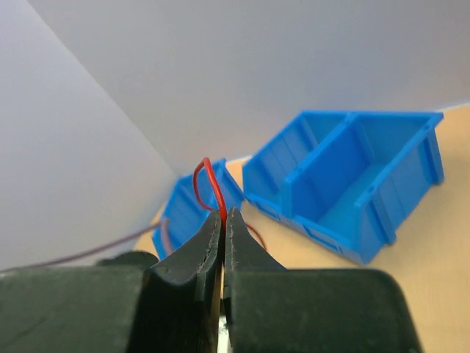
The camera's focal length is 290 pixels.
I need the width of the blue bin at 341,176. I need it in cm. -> About 33.4 cm
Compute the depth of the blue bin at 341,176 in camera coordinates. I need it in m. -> About 0.539 m
